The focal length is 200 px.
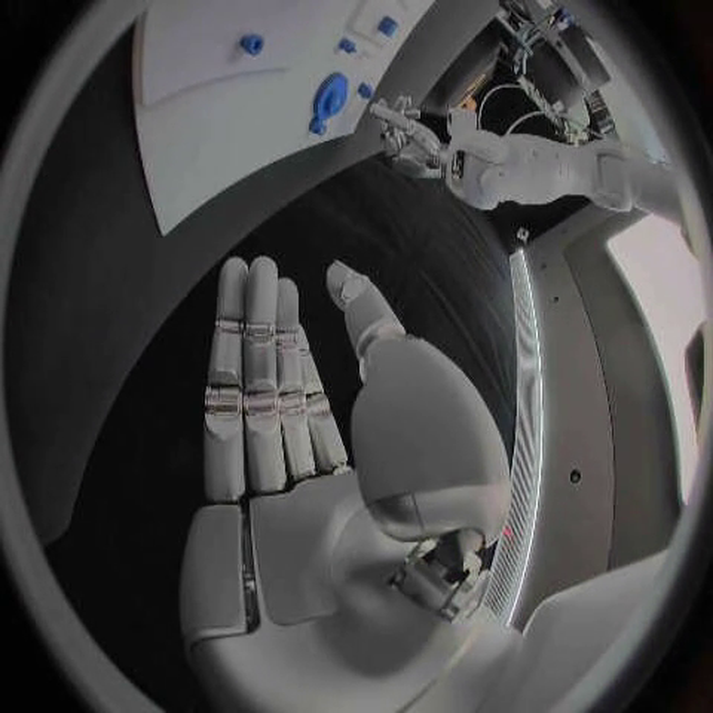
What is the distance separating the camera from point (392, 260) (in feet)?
2.815

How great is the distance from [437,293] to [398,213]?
42.6 centimetres

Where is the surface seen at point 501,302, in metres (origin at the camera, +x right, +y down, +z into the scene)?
(1.302, -0.373, 1.425)

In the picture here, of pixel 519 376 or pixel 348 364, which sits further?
pixel 519 376

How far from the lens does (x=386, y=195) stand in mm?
1000

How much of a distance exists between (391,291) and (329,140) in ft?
1.849

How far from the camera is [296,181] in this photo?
0.309 m

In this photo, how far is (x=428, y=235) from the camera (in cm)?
108.4

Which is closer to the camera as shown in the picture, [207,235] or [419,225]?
[207,235]

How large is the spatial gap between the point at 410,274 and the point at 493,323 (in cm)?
83.2

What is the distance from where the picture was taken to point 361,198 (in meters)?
0.887

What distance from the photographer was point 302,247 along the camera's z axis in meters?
0.663

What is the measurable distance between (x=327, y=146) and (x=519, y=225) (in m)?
3.151

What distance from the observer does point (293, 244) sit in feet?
2.130

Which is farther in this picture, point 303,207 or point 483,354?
point 483,354

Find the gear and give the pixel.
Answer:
(327, 103)

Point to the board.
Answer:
[223, 121]

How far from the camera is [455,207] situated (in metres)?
1.501

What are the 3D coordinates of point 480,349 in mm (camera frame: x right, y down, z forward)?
(759, -30, 1030)
